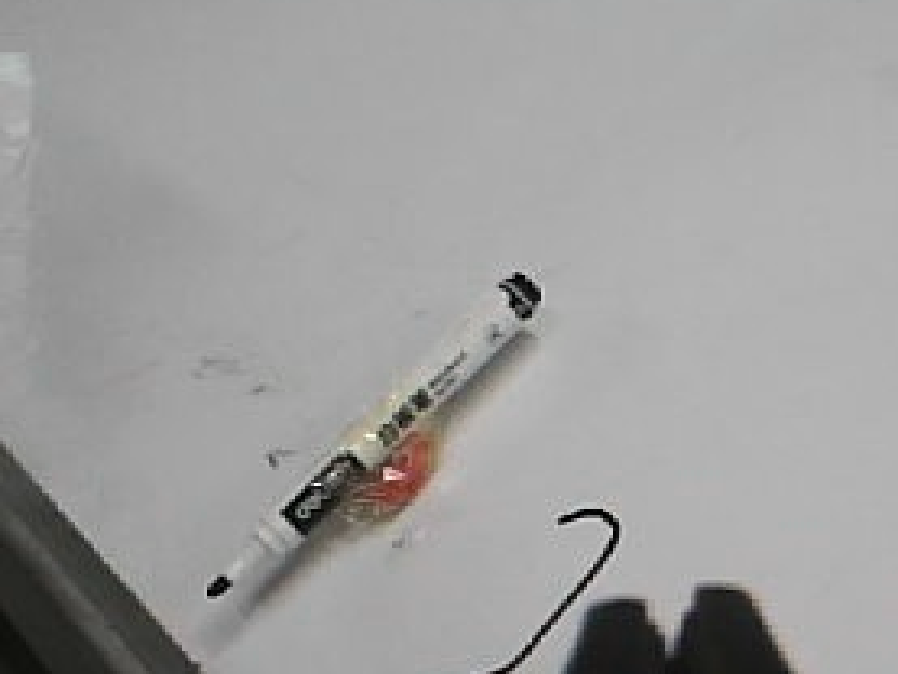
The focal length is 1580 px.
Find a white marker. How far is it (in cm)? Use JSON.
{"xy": [504, 312], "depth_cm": 51.0}
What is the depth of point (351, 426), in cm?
49.8
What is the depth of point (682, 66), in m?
0.586
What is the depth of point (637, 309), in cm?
51.9
